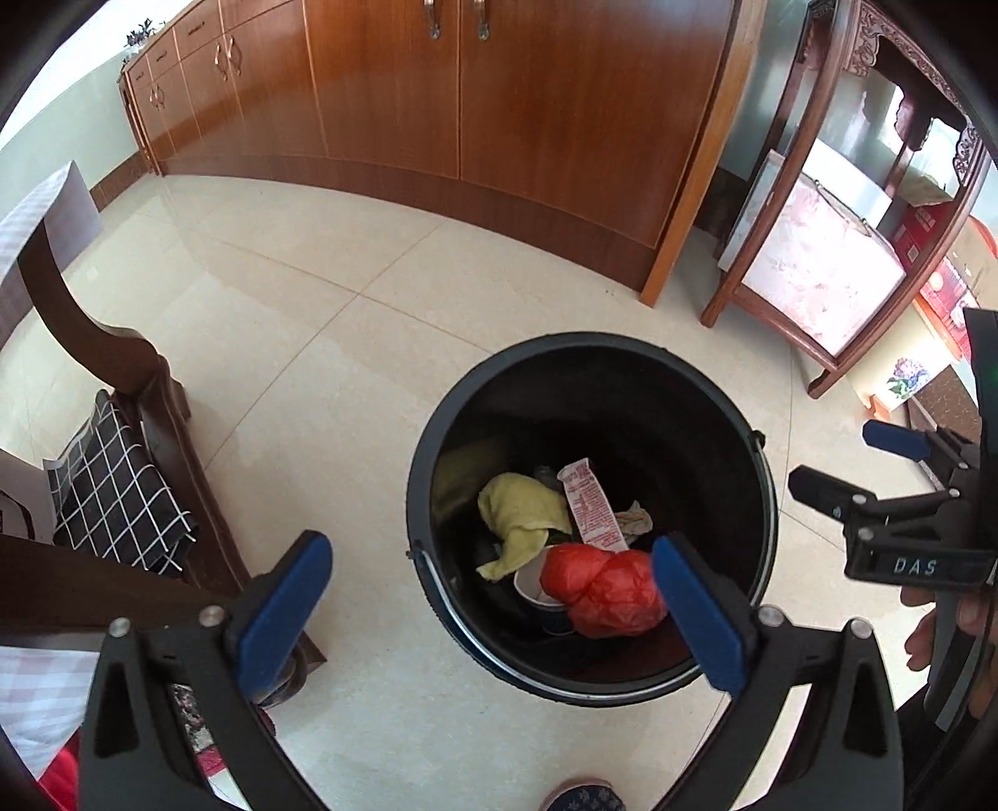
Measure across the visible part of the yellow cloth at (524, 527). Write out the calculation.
Physical span ≈ 8.8 cm
Endpoints: (524, 475), (525, 565)
Span in the image = sqrt((525 - 524)^2 + (565 - 475)^2) = 90 px
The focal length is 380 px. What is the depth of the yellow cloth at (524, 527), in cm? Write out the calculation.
Distance = focal length * physical span / span in the image = 380 * 8.8 / 90 = 37.2 cm
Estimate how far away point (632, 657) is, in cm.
23.5
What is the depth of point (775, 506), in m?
0.201
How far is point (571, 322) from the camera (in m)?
0.594
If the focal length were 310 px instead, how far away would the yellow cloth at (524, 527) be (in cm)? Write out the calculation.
Distance = focal length * physical span / span in the image = 310 * 8.8 / 90 = 30.3 cm
